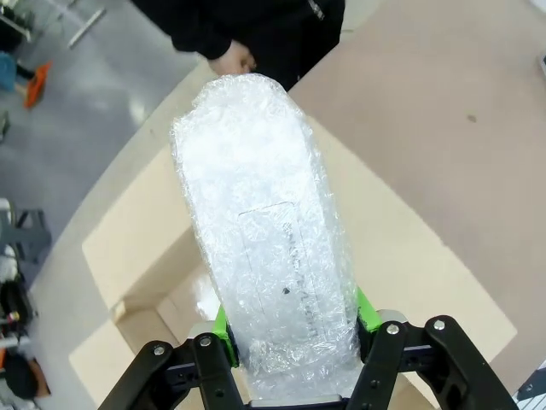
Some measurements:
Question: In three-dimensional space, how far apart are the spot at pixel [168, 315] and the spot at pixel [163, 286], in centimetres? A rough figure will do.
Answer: I get 6 centimetres.

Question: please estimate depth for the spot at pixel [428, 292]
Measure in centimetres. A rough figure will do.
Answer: It's about 27 centimetres away.

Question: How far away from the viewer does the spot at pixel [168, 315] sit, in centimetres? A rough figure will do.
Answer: About 46 centimetres from the camera.

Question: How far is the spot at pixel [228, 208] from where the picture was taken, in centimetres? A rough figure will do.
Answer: 11 centimetres.

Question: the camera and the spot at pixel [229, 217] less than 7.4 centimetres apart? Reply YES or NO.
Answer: NO

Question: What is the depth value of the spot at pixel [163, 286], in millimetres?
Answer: Estimated at 428 millimetres.

